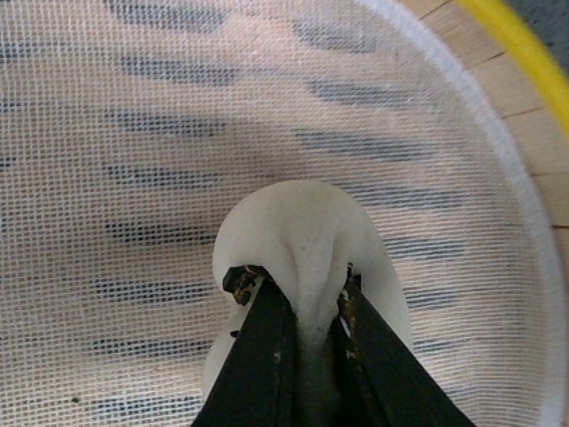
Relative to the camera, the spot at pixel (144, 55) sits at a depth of 4.9 inches.
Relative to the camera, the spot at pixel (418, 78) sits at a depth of 5.5 inches.
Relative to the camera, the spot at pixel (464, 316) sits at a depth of 6.0 inches.
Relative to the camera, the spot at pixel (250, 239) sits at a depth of 3.9 inches.
